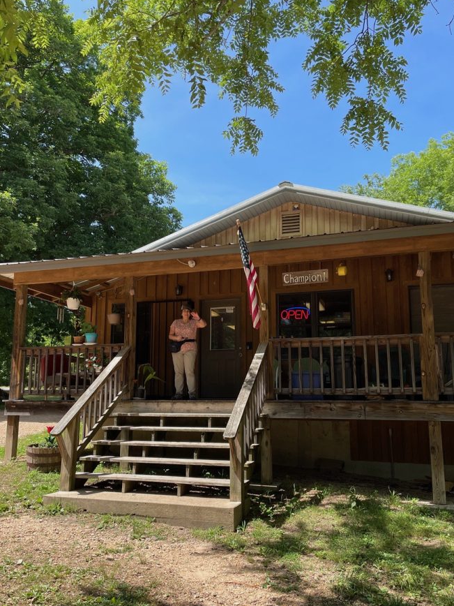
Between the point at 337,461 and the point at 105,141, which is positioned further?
the point at 105,141

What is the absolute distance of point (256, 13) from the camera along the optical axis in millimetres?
7019

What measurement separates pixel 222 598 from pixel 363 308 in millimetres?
6595

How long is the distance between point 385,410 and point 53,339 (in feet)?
62.4

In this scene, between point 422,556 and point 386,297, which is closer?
point 422,556

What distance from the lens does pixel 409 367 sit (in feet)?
27.3

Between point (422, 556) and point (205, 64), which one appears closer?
point (422, 556)

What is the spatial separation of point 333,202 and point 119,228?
1379cm

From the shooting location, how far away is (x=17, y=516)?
590cm

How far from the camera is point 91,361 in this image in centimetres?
931

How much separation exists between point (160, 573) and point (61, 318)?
307 inches

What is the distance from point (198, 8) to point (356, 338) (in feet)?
15.7

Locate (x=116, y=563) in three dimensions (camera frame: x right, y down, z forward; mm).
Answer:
(-1006, 2371, 4497)

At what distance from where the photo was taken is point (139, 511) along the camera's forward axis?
586 cm

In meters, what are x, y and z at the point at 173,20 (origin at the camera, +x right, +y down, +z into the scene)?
(-0.68, -3.58, 6.46)

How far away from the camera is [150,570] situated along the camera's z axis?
4367mm

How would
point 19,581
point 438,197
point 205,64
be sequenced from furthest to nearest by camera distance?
point 438,197 → point 205,64 → point 19,581

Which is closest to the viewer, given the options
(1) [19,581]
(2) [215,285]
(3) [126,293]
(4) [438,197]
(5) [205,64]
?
(1) [19,581]

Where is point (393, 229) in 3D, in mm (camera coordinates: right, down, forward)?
(2346, -1033, 7155)

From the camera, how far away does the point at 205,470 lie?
26.0ft

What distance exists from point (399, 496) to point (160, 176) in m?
21.2

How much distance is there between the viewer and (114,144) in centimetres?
2295

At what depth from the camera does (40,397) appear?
2150cm
